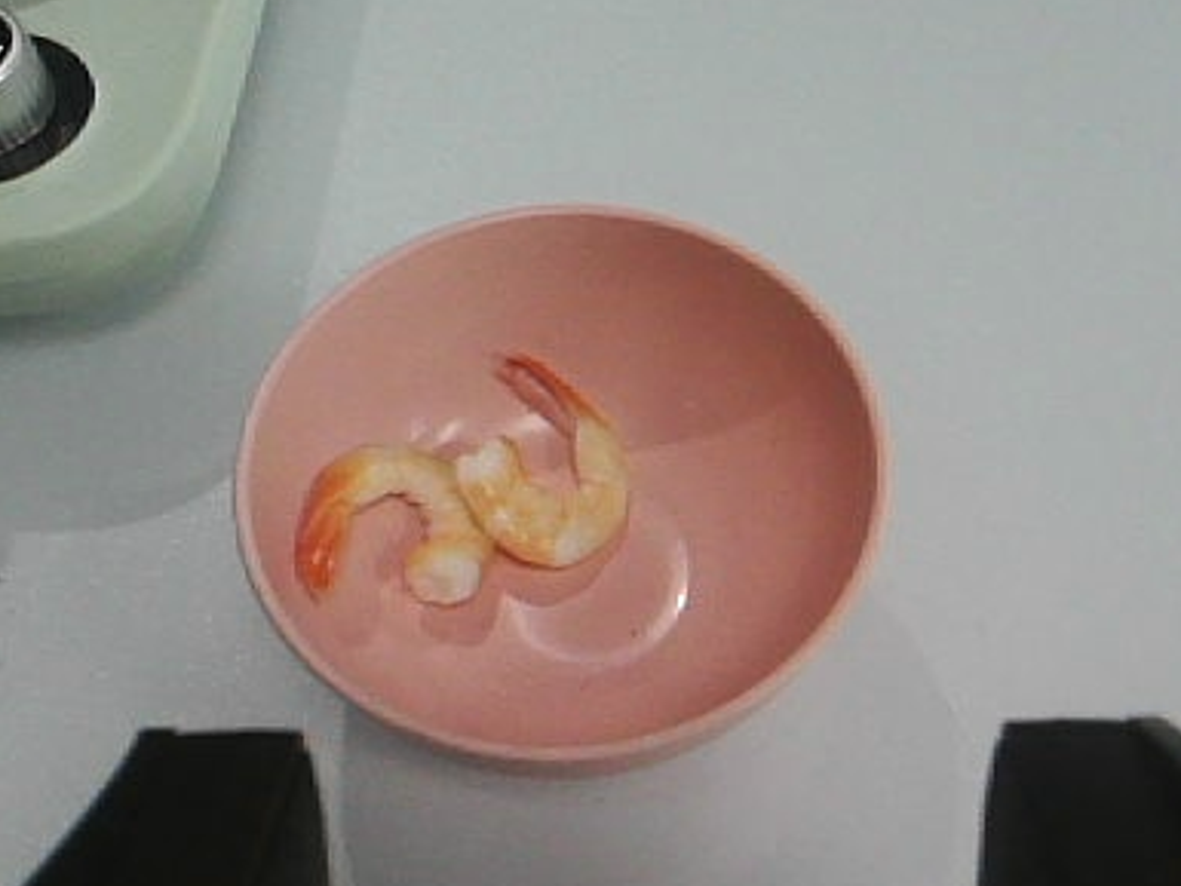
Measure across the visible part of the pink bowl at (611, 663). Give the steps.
Real size ~ 13.1 cm
Edge pixels: (237, 487), (881, 487)
Size in the image = 881 - 237 = 644 px
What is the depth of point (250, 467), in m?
0.31
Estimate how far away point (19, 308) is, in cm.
37.1
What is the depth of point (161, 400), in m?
0.39
